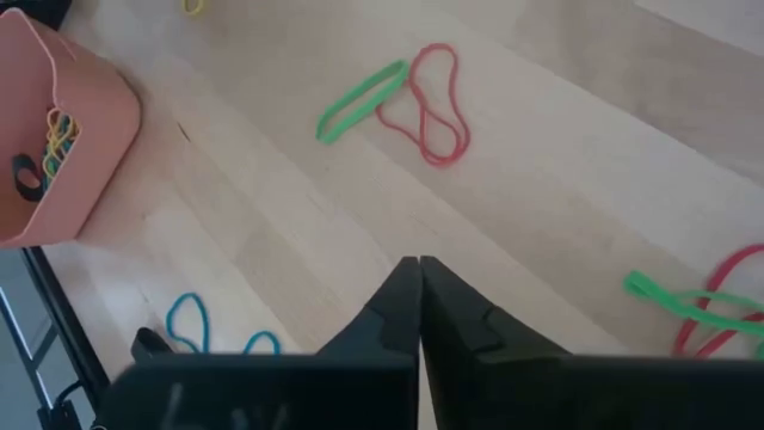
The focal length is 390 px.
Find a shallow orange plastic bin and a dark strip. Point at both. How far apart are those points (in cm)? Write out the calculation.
Shallow orange plastic bin: pixel (78, 81), depth ≈ 31.7 cm
Dark strip: pixel (78, 346), depth ≈ 38.7 cm
Gap in the image plane ≈ 24.9 cm
Depth gap = 38.7 − 31.7 = 7.0 cm
Straight-line distance = √(gap in the image plane² + depth gap²) = √(24.9² + 7.0²) = 25.9 cm
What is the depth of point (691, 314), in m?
0.178
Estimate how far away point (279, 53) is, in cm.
30.5
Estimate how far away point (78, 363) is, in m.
0.381
